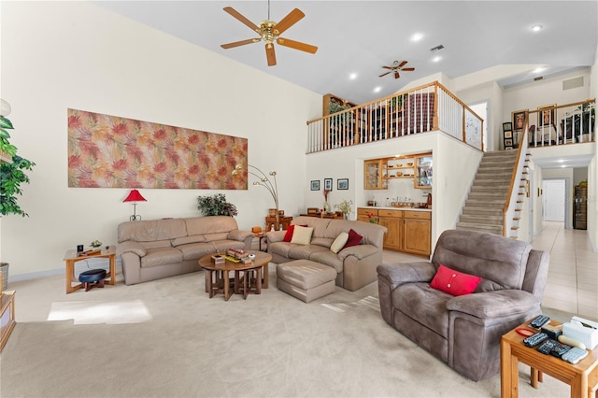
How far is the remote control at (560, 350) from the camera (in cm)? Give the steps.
Edges: (553, 356), (566, 345)
Actual span across the line of sight ~ 9.7 cm
Span in the image = sqrt((566 - 553)**2 + (356 - 345)**2) = 17 px
Focal length ~ 260 px
Depth = focal length * actual span / span in the image = 260 * 9.7 / 17 = 148.4 cm
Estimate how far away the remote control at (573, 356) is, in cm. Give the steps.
Edges: (561, 358), (588, 352)
Actual span across the line of sight ~ 14.9 cm
Span in the image = sqrt((588 - 561)**2 + (358 - 352)**2) = 28 px
Depth = focal length * actual span / span in the image = 260 * 14.9 / 28 = 138.4 cm
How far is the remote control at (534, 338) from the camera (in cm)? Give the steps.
Edges: (525, 345), (546, 334)
Actual span across the line of sight ~ 14.8 cm
Span in the image = sqrt((546 - 525)**2 + (345 - 334)**2) = 24 px
Depth = focal length * actual span / span in the image = 260 * 14.8 / 24 = 160.3 cm
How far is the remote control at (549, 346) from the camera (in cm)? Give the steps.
Edges: (553, 339), (541, 353)
Actual span across the line of sight ~ 10.2 cm
Span in the image = sqrt((553 - 541)**2 + (353 - 339)**2) = 18 px
Depth = focal length * actual span / span in the image = 260 * 10.2 / 18 = 147.3 cm
